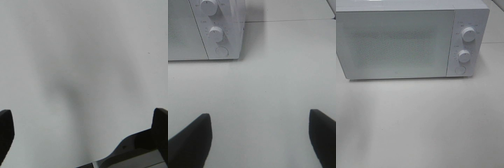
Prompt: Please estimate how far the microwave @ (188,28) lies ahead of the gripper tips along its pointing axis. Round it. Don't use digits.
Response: Thirty-six centimetres.

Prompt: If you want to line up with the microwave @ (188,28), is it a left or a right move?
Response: Left.

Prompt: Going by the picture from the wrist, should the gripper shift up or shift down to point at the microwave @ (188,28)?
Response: Up.

